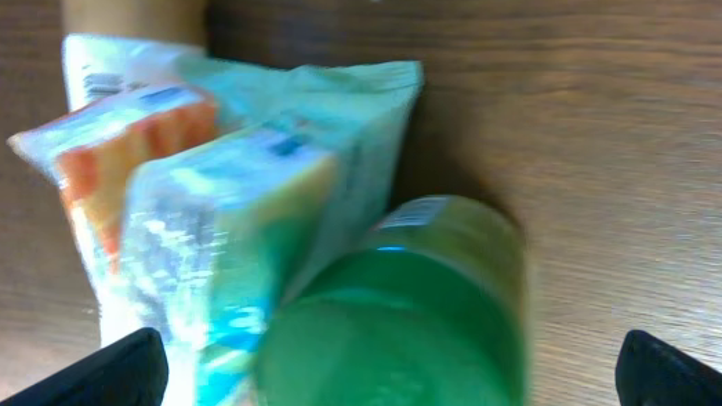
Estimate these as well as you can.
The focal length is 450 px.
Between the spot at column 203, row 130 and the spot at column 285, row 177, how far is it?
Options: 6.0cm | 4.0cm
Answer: 4.0cm
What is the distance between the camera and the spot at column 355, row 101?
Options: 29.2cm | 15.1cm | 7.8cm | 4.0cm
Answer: 15.1cm
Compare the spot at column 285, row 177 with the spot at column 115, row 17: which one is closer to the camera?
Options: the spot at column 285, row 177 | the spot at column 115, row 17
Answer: the spot at column 285, row 177
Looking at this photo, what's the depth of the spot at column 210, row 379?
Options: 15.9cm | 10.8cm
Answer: 10.8cm
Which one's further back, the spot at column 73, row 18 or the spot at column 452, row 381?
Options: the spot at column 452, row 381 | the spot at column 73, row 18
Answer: the spot at column 73, row 18
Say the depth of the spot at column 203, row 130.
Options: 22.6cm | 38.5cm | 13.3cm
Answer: 13.3cm
